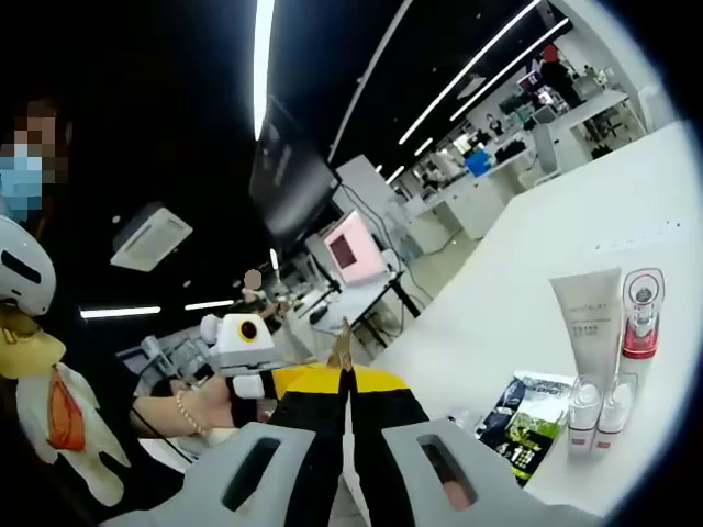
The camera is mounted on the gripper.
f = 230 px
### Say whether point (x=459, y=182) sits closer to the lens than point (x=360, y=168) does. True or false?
true

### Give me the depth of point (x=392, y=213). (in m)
3.98 m

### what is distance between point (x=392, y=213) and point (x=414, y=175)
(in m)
1.95 m

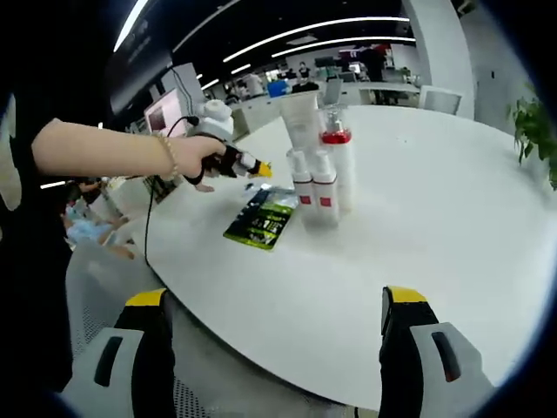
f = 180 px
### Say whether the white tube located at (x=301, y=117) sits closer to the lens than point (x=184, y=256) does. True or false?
true

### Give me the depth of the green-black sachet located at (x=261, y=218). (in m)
0.34 m

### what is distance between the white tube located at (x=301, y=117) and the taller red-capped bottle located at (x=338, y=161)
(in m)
0.08 m

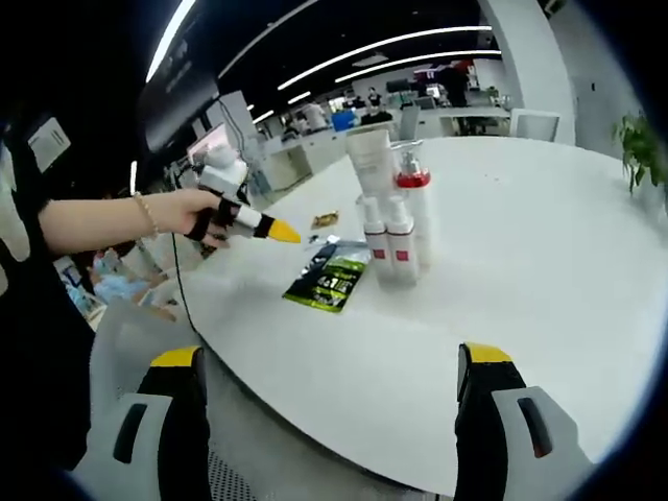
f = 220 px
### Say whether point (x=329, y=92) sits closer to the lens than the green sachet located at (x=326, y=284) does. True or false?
false

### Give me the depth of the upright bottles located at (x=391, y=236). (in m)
0.24 m

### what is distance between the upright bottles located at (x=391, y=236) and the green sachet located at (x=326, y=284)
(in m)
0.14 m

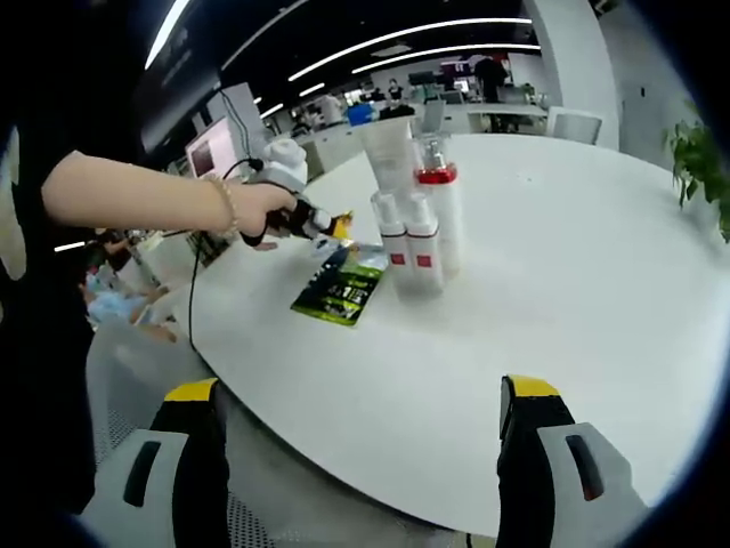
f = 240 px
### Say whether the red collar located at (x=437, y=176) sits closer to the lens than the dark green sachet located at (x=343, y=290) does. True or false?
true

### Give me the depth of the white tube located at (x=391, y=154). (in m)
0.23 m

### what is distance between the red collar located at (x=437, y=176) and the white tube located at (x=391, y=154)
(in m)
0.05 m

